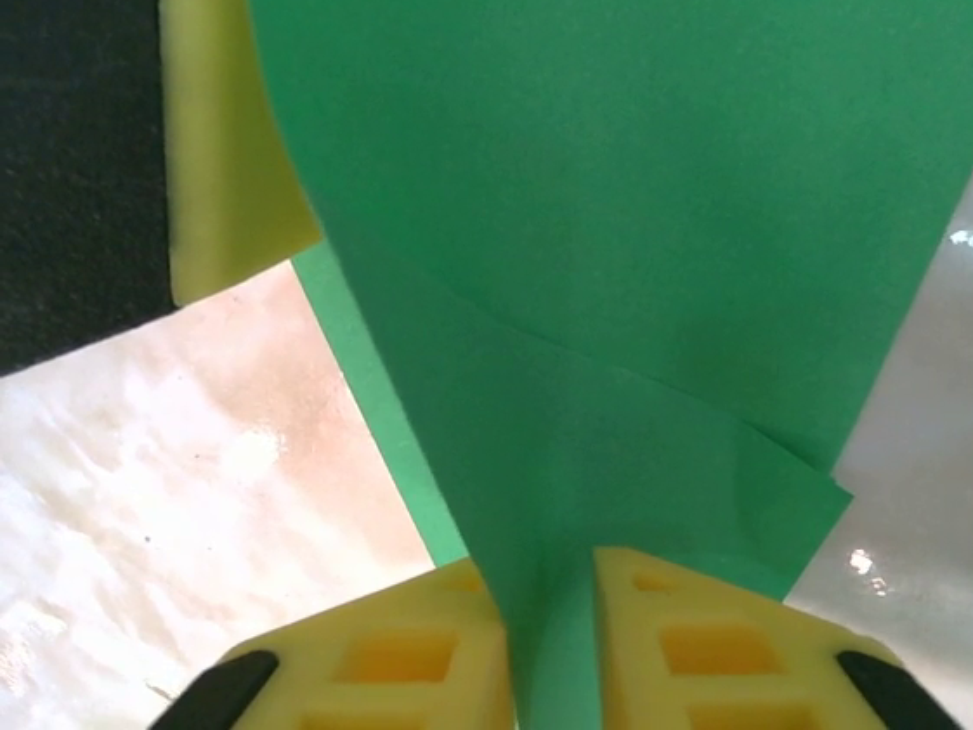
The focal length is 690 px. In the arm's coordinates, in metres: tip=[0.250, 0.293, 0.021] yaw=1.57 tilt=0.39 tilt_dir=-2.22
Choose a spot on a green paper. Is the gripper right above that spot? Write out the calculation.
Green paper: pixel (561, 453)
Where the gripper would land: (560, 578)
Gap right in the image ≈ -0.001 m
Gap up in the image ≈ 0.017 m
Image right, in the arm's axes = (cos(yaw), sin(yaw)) = (cos(1.57), sin(1.57)) = (0.001, 1.000)
Image up, in the arm's axes = (-sin(yaw), cos(yaw)) = (-1.000, 0.001)
Move = gap right · image right + gap up · image up = -0.001 · (0.001, 1.000) + 0.017 · (-1.000, 0.001) = (-0.017, -0.001) m
New position = tip + move = (0.250, 0.293) + (-0.017, -0.001) = (0.233, 0.292) m
Distance to move = √((-0.017)² + (-0.001)²) = 0.017 m
Lined up (within 0.02 m)? 0.017 < 0.02, so yes
